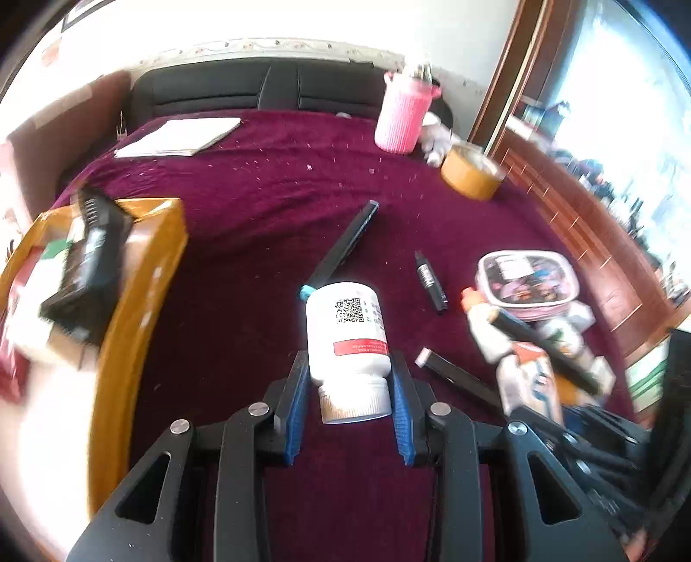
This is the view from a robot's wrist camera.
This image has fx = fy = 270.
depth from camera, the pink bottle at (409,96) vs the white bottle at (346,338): farther
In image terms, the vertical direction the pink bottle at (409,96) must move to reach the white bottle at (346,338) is down.
